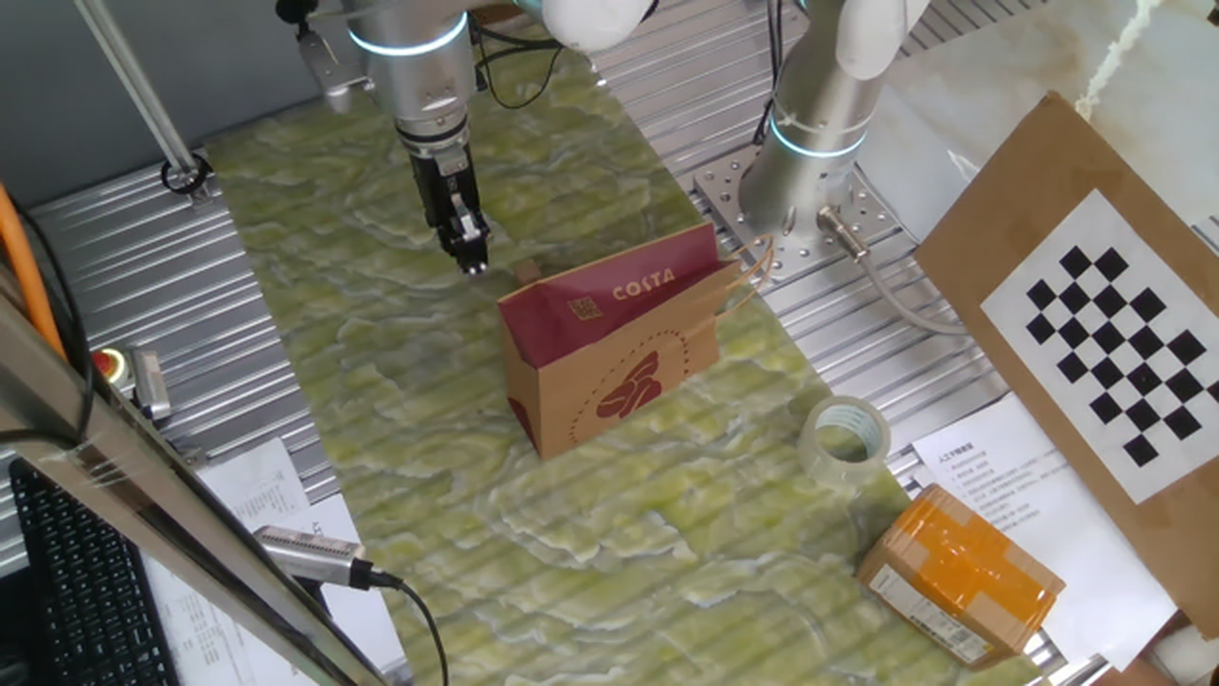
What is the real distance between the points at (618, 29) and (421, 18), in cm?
16.0
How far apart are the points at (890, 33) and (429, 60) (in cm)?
51.3
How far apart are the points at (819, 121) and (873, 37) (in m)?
0.140
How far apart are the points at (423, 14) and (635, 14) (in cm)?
17.1
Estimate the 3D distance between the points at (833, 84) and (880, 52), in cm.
6.3
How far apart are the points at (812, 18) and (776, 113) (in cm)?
16.1
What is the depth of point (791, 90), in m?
1.065
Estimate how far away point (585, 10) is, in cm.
66.1
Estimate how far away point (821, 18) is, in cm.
95.8
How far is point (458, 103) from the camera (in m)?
0.791
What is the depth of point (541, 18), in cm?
68.1
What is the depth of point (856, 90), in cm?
102.4
